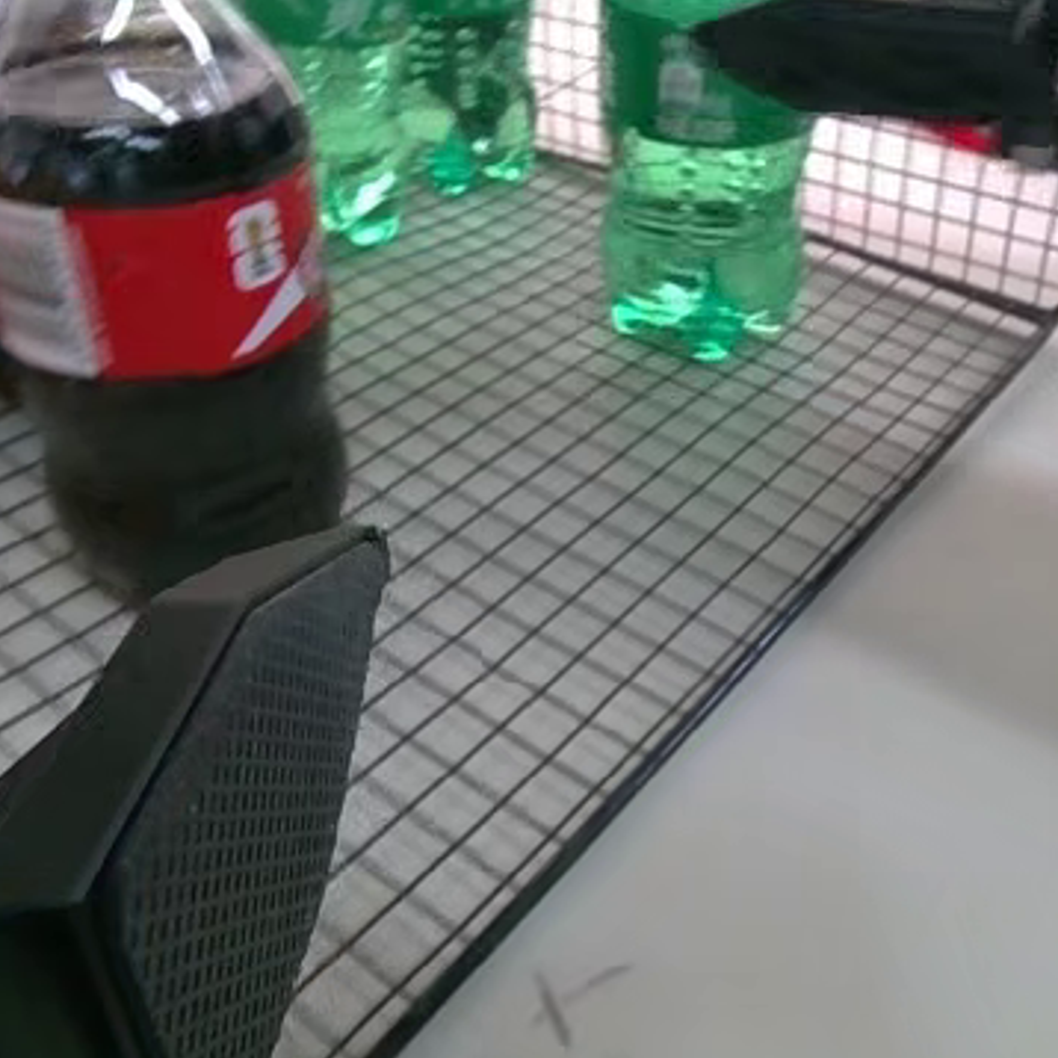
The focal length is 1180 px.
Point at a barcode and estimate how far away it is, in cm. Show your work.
Pixel: (25, 240)
Opposite edges: (12, 203), (53, 370)
Span in the image = √((53 − 12)² + (370 − 203)²) = 172 px
True span ≈ 3.1 cm
Depth = focal length × true span ÷ span in the image = 1180 × 3.1 ÷ 172 = 21.3 cm
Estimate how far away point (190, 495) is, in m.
0.231
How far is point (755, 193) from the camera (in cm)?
32.3
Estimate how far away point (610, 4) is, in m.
0.310
